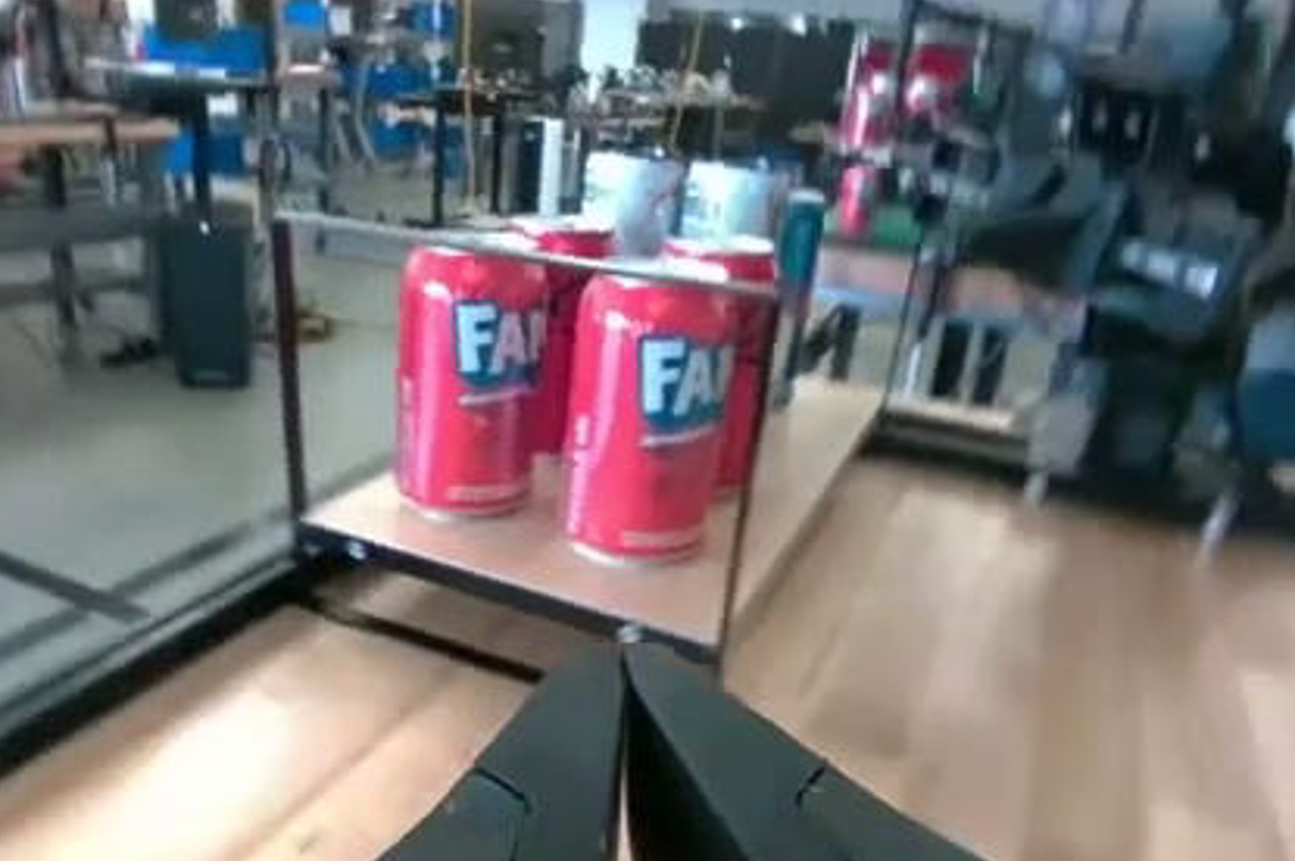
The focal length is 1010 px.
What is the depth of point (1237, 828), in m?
0.372
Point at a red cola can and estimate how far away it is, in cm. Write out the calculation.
Position in the image: (472, 291)
Edge pixels: (464, 517), (475, 255)
Span in pixels = √((475 − 464)² + (517 − 255)²) = 262 px
Physical span ≈ 11.7 cm
Depth = focal length × physical span / span in pixels = 1010 × 11.7 / 262 = 45.1 cm
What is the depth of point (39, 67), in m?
3.674
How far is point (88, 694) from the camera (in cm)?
37.9
